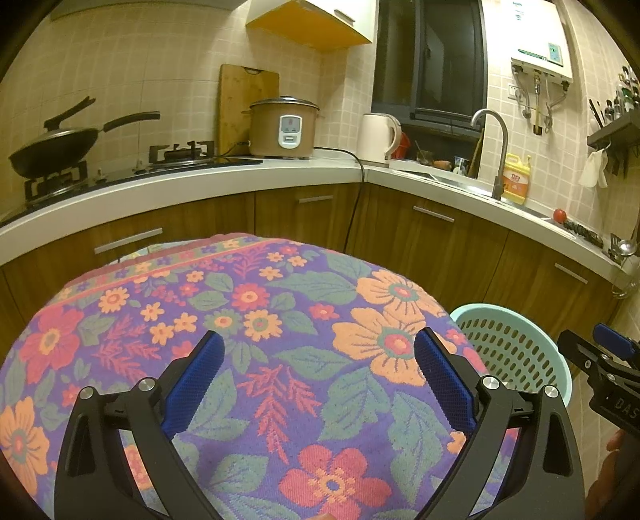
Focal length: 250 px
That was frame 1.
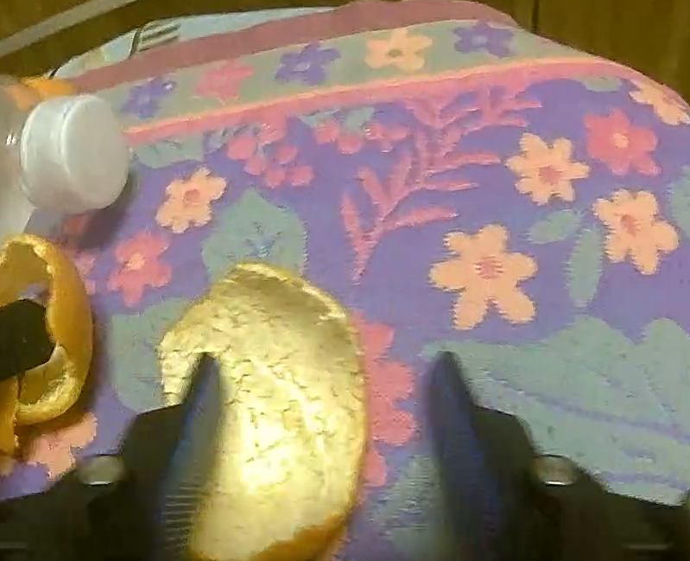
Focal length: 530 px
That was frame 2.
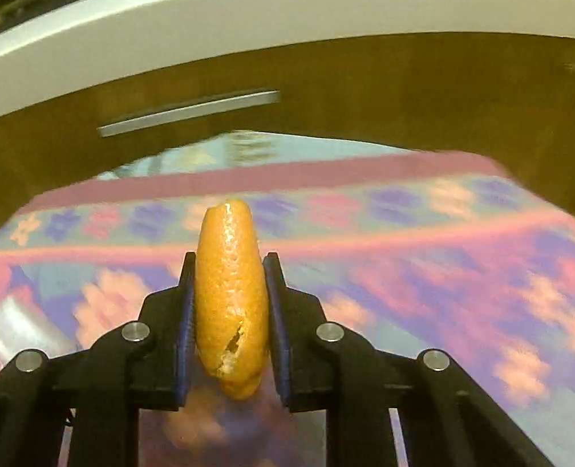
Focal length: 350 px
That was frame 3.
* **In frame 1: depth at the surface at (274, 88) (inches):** 37.5
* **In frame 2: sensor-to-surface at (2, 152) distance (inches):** 5.7
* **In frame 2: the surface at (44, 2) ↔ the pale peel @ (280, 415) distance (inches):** 11.8
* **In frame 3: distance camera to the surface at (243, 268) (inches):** 3.9
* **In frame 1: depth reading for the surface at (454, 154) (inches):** 42.6
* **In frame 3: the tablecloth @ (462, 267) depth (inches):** 7.0
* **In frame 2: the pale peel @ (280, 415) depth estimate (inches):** 4.6
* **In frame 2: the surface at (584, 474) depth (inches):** 3.0
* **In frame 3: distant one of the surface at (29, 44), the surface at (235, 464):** surface at (29, 44)
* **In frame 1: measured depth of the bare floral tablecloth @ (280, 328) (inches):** 9.3
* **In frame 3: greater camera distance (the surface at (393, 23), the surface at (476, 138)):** surface at (476, 138)
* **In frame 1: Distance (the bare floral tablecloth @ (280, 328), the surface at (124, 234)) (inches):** 13.8
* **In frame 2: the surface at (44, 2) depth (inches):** 10.2
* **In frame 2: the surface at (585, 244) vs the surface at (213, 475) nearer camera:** surface at (213, 475)
